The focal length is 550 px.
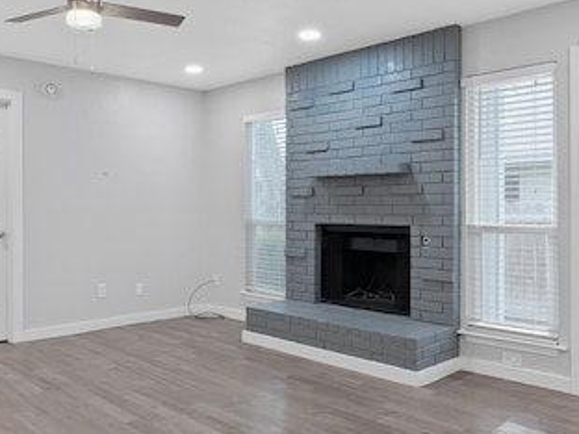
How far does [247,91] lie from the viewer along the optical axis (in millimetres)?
5921

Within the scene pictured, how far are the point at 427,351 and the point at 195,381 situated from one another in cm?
163

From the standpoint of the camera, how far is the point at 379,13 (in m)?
3.99

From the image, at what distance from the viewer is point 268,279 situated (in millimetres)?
5775

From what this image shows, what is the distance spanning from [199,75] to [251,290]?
7.54ft

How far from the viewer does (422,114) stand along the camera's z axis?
4.43 m

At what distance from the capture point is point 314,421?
3142 mm

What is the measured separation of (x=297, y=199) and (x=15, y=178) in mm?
2589

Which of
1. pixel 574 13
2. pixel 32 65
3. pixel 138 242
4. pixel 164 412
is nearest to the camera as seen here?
pixel 164 412

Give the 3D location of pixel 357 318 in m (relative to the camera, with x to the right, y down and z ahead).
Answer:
(0.52, 0.82, 4.56)

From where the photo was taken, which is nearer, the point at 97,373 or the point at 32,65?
the point at 97,373

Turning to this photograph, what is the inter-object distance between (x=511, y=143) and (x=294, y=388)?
2.31m

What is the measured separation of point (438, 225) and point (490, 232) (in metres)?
0.36

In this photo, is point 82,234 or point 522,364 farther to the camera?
point 82,234

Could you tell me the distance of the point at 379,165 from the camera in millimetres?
4657

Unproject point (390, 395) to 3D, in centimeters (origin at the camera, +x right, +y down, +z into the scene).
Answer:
(63, 115, 365)

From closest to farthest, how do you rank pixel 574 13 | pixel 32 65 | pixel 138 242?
pixel 574 13
pixel 32 65
pixel 138 242

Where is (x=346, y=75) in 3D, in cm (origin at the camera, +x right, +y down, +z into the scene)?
(47, -123, 491)

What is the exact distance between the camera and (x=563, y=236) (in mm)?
3899

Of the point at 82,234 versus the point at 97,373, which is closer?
the point at 97,373

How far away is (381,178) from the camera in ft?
15.5

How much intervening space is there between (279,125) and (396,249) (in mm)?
1815

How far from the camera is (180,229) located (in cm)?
612
